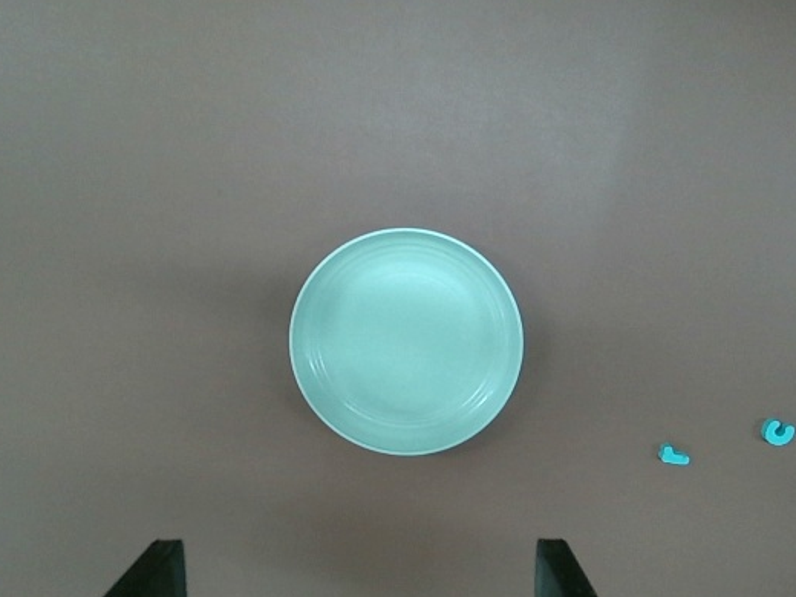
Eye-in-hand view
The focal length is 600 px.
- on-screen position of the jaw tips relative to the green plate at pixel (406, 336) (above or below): below
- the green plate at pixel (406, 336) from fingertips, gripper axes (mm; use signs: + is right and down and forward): 16, -24, 361
